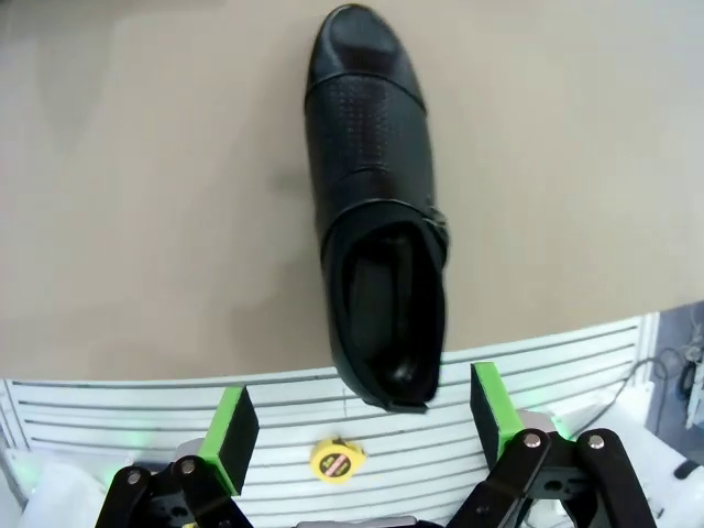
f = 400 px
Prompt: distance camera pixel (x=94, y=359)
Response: Looks like 27.4 cm.

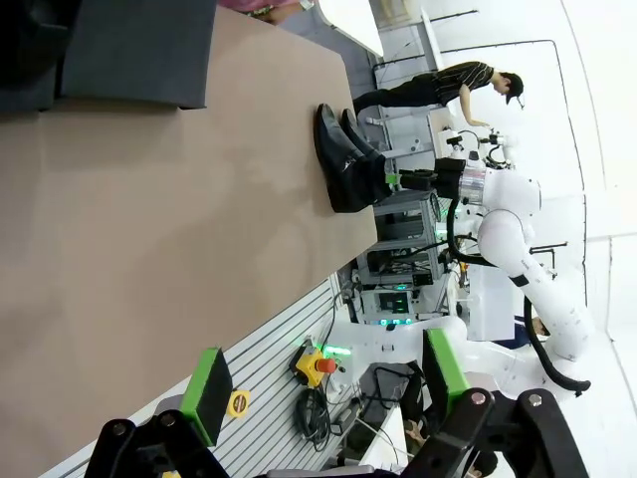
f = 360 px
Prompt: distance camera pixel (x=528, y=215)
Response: Looks like 67.9 cm.

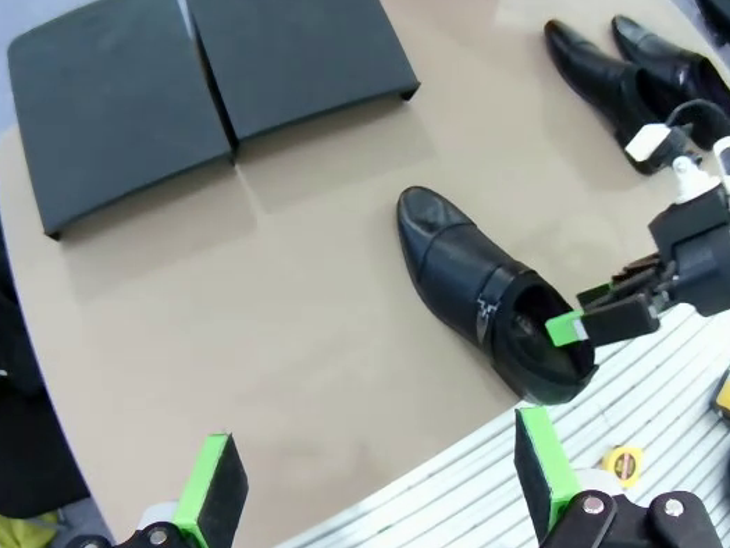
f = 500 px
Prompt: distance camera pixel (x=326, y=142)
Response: Looks like 57.3 cm.

